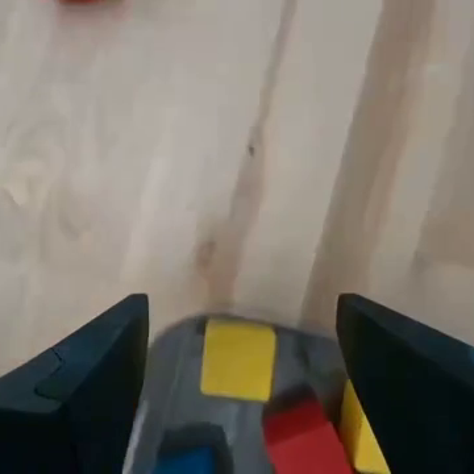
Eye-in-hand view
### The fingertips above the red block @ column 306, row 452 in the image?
yes

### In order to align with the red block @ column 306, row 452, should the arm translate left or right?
right

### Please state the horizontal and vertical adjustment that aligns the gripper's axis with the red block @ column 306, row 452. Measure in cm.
right by 3.5 / down by 8.9

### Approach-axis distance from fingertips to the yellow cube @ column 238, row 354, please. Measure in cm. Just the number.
5.8

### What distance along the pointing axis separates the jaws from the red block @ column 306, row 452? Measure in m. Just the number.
0.042

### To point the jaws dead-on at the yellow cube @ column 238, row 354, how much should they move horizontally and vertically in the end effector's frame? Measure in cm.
right by 0.7 / down by 5.2

